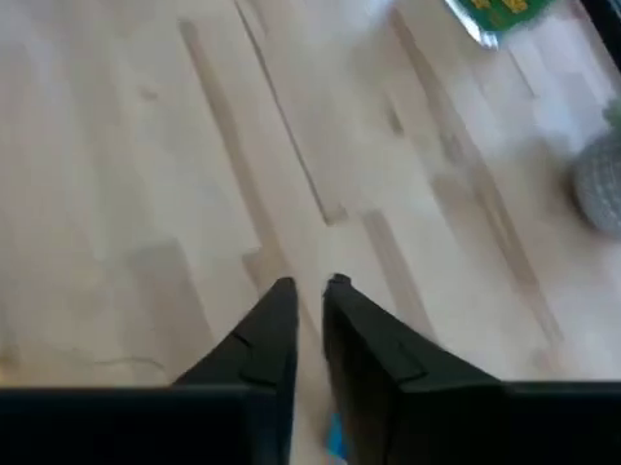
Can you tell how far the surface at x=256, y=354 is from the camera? 66 mm
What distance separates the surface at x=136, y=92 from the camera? 241 mm
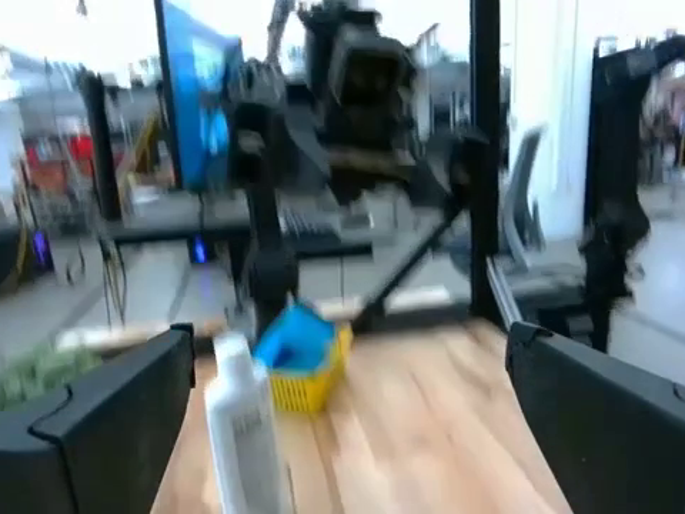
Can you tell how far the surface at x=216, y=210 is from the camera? 1330 mm
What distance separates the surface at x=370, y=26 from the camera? 375 mm
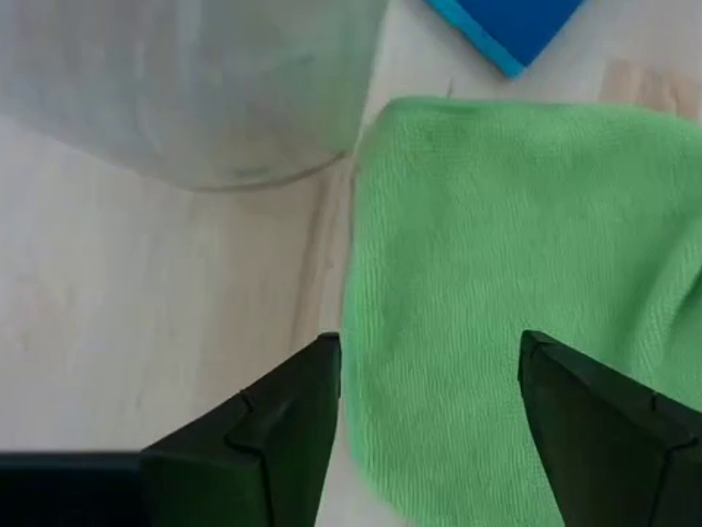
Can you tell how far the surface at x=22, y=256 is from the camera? 173 mm
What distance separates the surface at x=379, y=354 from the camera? 169 mm
